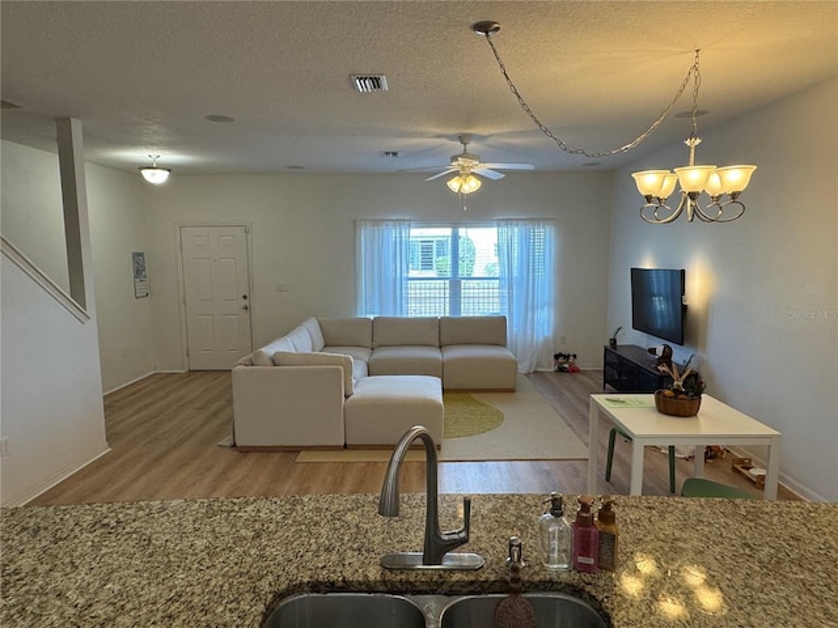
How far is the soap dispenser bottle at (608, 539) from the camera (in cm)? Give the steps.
Opposite edges: (605, 496), (609, 571)
Real span ≈ 16.5 cm
Apparent span = sqrt((609 - 605)^2 + (571 - 496)^2) = 75 px
Focal length ≈ 530 px
Depth = focal length * real span / apparent span = 530 * 16.5 / 75 = 116.6 cm
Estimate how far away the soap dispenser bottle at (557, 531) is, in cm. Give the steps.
Opposite edges: (553, 492), (556, 570)
Real span ≈ 17.7 cm
Apparent span = sqrt((556 - 553)^2 + (570 - 492)^2) = 78 px
Depth = focal length * real span / apparent span = 530 * 17.7 / 78 = 120.3 cm
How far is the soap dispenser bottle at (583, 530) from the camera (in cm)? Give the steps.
Opposite edges: (585, 495), (585, 572)
Real span ≈ 17.0 cm
Apparent span = 572 - 495 = 77 px
Depth = focal length * real span / apparent span = 530 * 17.0 / 77 = 117.0 cm
